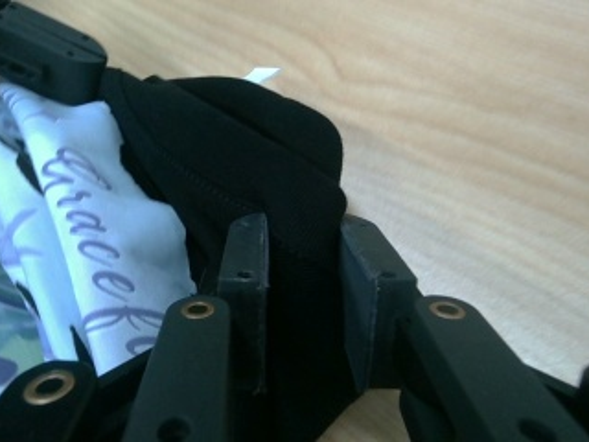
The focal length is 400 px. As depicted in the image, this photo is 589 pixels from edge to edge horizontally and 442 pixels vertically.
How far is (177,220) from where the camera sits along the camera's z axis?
0.120 meters

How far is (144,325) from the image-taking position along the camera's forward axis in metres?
0.092

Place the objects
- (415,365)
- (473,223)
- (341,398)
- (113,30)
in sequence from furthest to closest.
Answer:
(113,30), (473,223), (341,398), (415,365)

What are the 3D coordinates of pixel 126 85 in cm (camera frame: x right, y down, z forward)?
(-6.6, -5.3, 15.2)

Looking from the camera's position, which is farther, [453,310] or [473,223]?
[473,223]

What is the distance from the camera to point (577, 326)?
4.33 inches

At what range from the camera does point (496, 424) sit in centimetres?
4.7

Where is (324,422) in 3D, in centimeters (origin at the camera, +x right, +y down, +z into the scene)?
(0.7, 4.7, 9.4)

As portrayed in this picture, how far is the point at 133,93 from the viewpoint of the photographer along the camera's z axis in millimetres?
147

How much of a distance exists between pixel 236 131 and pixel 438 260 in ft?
0.241

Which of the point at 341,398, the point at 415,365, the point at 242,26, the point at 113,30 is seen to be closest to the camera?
the point at 415,365

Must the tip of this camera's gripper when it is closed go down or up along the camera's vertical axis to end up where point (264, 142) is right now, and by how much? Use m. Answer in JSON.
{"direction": "up", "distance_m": 0.029}

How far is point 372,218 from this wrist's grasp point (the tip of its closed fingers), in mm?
37

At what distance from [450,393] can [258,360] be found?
0.034 metres

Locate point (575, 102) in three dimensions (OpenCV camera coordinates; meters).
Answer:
(0.092, -0.039, 0.138)

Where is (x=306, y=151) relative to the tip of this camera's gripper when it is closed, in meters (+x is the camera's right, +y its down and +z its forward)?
(0.003, -0.026, 0.003)

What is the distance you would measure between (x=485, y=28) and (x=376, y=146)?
67 mm

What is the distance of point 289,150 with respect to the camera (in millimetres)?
114

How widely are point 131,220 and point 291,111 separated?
0.190ft

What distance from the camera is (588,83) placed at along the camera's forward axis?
0.140 meters

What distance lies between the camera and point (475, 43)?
6.30 inches

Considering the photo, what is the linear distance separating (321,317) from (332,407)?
0.021 metres

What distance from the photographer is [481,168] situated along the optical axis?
13.6 cm

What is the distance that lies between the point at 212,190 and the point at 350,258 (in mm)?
45

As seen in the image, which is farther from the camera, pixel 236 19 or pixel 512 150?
pixel 236 19

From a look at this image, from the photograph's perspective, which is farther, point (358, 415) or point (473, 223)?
point (473, 223)

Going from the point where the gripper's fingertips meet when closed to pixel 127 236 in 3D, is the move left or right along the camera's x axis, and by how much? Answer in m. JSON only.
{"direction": "left", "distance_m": 0.045}
